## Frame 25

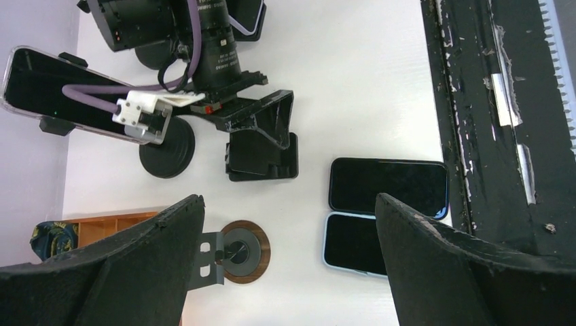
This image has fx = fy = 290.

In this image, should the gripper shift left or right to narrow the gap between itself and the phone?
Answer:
Right.
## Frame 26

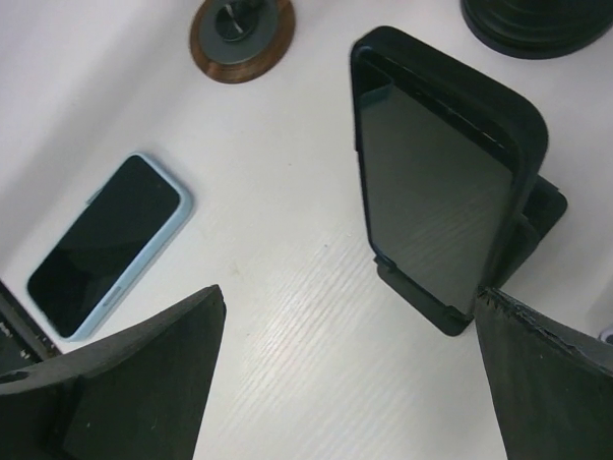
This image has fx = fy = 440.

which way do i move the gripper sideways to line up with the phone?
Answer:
Left.
